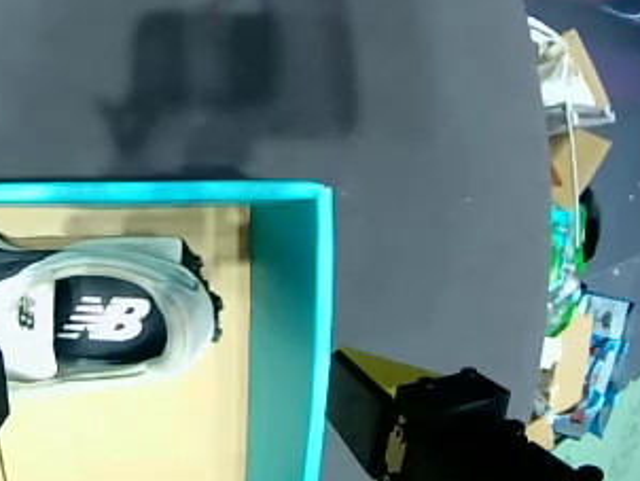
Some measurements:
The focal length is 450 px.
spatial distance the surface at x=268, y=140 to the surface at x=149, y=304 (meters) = 0.154
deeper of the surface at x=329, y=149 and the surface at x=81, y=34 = surface at x=329, y=149
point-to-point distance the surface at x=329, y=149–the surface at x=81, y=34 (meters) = 0.217
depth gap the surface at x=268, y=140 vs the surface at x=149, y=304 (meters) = 0.069
